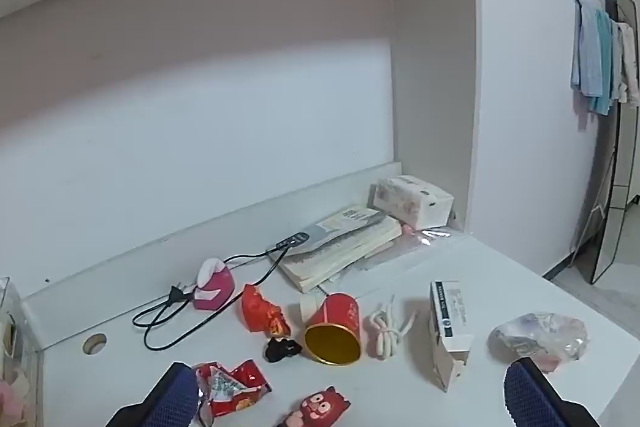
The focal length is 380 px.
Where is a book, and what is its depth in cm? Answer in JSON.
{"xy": [311, 269], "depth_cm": 59.5}
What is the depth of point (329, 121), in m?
0.651
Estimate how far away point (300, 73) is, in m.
0.575
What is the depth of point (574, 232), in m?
1.654
